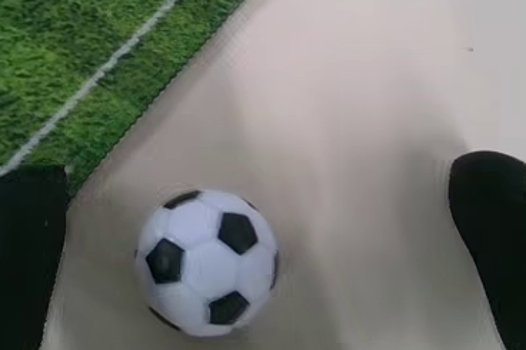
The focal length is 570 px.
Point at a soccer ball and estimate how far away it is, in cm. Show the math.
Pixel: (206, 263)
Opposite edges: (183, 193), (232, 328)
Apparent size = √((232 − 183)² + (328 − 193)²) = 144 px
True size ≈ 2.3 cm
Distance from the camera = focal length × true size / apparent size = 570 × 2.3 / 144 = 9.1 cm
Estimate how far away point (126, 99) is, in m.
0.104
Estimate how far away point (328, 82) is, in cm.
11.7
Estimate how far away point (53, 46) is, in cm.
10.7
